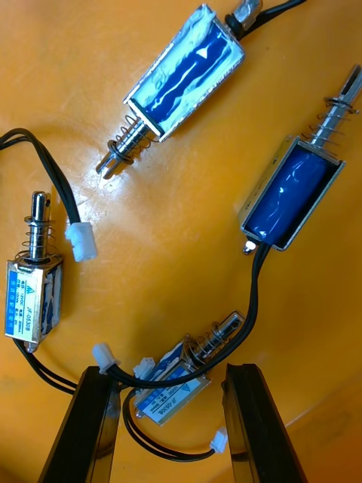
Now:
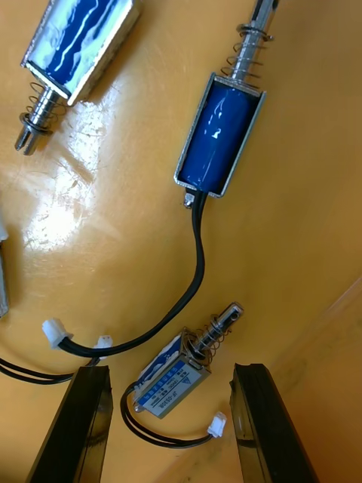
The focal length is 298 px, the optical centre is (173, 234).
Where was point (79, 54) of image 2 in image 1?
[180, 98]
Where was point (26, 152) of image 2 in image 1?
[105, 176]
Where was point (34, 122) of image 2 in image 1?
[120, 150]
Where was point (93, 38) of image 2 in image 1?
[196, 86]
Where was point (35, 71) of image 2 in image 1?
[134, 107]
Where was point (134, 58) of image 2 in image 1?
[223, 102]
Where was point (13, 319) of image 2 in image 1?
[61, 329]
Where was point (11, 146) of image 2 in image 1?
[90, 168]
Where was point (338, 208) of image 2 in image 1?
out of view
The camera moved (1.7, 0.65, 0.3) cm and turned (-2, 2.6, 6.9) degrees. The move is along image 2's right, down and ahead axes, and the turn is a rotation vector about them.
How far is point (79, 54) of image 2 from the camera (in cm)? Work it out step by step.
In image 1: (180, 98)
Lens distortion: small
Without the rotation = (180, 98) rotated by (2, -2.6, -6.9) degrees = (149, 86)
Disparity in x = 149 - 79 = 70 px
Pixels from centre = 149 - 173 = -24 px
Depth = (focal length * move right - pixels from centre * move ahead) / disparity = (298 * 1.7 - (-24) * 0.3) / 70 = (506.6 - (-7.2)) / 70 = 513.8 / 70 = 7.3 cm
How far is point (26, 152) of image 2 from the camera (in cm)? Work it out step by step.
In image 1: (105, 176)
Lens distortion: small
Without the rotation = (105, 176) rotated by (2, -2.6, -6.9) degrees = (83, 174)
Disparity in x = 83 - 26 = 57 px
Pixels from centre = 83 - 173 = -90 px
Depth = (focal length * move right - pixels from centre * move ahead) / disparity = (298 * 1.7 - (-90) * 0.3) / 57 = (506.6 - (-27)) / 57 = 533.6 / 57 = 9.4 cm
